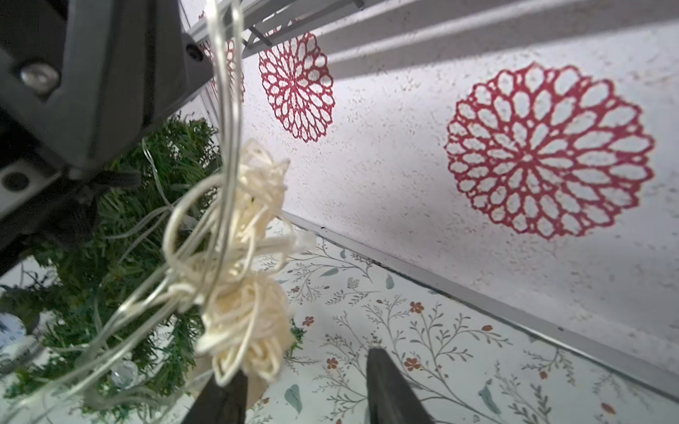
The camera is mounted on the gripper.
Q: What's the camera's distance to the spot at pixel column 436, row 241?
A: About 46 cm
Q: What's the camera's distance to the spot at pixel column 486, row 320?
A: About 37 cm
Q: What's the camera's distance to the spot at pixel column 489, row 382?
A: About 32 cm
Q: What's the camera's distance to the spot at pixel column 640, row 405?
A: About 28 cm
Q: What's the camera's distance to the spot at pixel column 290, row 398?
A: About 34 cm
